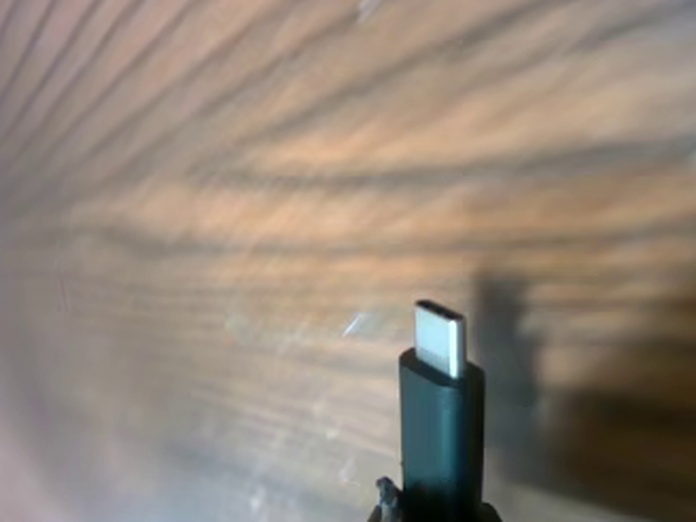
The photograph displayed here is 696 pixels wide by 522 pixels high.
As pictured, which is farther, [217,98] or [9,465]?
[9,465]

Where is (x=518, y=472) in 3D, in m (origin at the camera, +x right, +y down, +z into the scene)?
(0.025, 0.031, 0.098)

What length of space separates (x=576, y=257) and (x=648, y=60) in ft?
0.077

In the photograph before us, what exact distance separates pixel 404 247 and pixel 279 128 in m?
0.028

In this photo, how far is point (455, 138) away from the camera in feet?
0.269

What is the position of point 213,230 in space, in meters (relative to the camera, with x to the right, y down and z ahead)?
(-0.025, -0.006, 0.137)

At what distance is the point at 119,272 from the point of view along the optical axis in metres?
0.185

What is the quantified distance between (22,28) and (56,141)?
0.086 ft

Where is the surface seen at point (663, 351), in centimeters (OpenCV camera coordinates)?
(3.5, 1.0, 7.1)

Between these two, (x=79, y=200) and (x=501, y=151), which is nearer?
(x=501, y=151)

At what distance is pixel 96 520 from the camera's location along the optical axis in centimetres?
35.7

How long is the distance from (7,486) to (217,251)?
1.634ft

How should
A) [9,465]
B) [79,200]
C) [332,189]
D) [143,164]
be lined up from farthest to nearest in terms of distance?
1. [9,465]
2. [79,200]
3. [143,164]
4. [332,189]

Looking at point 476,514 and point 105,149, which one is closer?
point 476,514

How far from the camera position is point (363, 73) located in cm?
8.9

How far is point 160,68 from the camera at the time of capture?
0.418 feet

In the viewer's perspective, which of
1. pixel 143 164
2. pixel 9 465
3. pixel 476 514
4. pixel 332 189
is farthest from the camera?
pixel 9 465

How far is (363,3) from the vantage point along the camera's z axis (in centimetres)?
8.5

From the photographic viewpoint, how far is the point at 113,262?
0.185 metres

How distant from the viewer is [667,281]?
67mm

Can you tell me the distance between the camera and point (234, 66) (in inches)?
4.35

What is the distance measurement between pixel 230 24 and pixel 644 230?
69 mm

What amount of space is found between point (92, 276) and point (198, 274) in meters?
0.065
